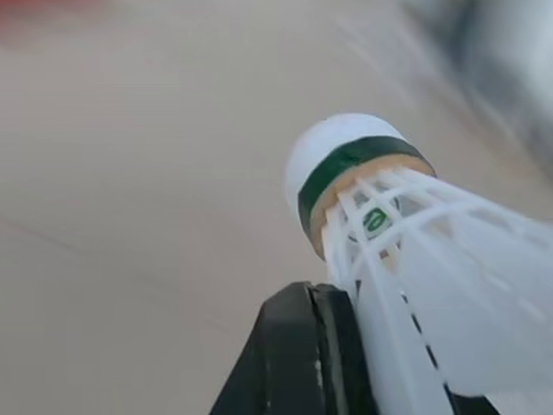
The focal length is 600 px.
| the spot at x=341, y=234 camera range (meters) | 0.10 |
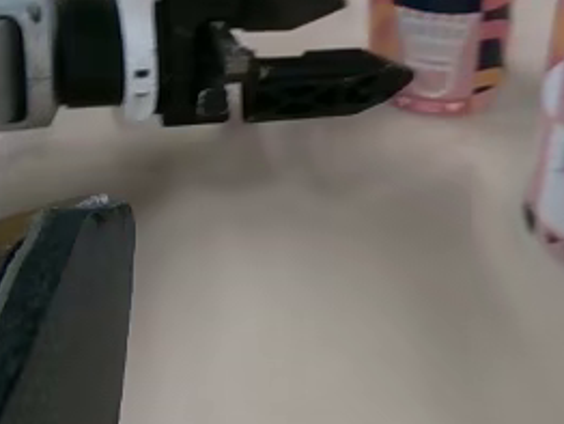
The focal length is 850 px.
| the spot at x=87, y=76 camera range (meters) | 0.34 |
